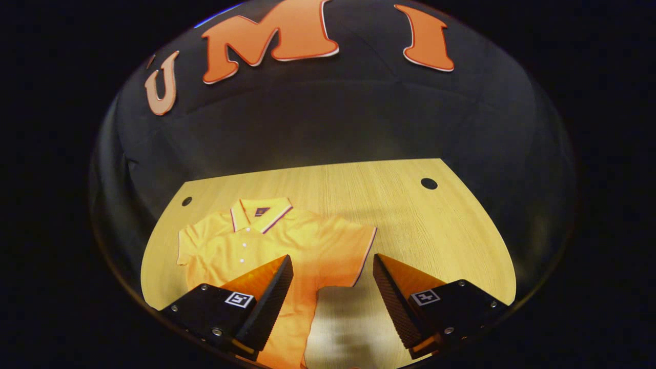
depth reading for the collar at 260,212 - 15.0 inches
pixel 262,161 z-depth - 19.8 inches
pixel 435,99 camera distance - 12.7 inches
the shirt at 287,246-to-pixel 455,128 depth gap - 3.5 inches
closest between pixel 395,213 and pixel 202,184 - pixel 395,213
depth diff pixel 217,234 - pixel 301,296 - 4.2 inches
